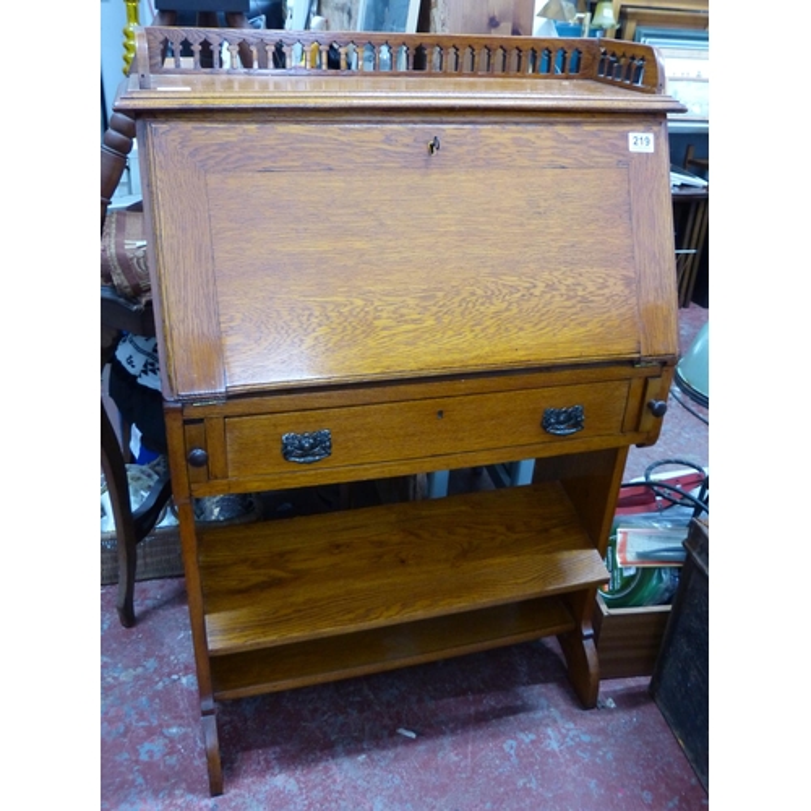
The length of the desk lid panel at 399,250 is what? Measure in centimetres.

69.1 centimetres.

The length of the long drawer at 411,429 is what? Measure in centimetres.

60.8 centimetres.

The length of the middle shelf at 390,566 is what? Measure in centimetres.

62.3 centimetres.

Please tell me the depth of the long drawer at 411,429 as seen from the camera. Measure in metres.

1.553 metres.

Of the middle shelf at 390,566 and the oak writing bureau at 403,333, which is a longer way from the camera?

The middle shelf.

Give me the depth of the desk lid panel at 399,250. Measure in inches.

60.0 inches.

